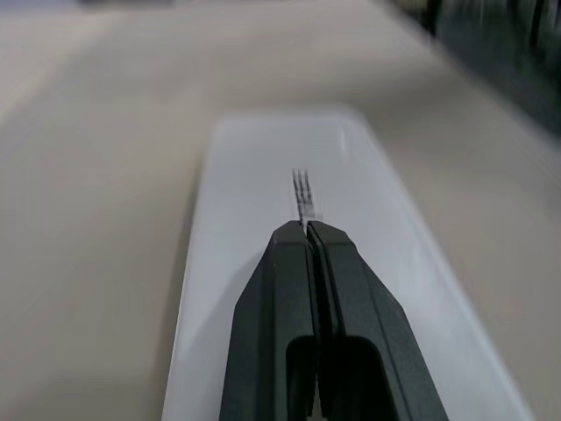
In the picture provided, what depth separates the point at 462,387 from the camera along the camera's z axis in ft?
0.251

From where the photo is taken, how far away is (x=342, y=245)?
0.077 meters

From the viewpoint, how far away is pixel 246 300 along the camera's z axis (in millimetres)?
66

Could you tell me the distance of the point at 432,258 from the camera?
0.106 m

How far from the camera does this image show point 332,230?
0.086 meters

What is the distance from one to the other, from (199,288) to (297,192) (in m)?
0.049

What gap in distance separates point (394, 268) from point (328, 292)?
43 millimetres

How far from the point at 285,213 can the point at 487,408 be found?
74 mm

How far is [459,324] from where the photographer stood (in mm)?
89

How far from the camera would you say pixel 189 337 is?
8.8 cm

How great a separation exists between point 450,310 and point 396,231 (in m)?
0.030

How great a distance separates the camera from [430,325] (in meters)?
0.088

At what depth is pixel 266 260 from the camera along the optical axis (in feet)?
0.240

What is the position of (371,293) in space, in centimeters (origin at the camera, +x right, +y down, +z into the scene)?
(1.8, 1.6, 6.6)

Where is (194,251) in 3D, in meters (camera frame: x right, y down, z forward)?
(-0.028, 0.012, 0.111)

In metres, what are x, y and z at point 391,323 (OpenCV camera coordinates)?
(0.020, 0.020, 0.063)
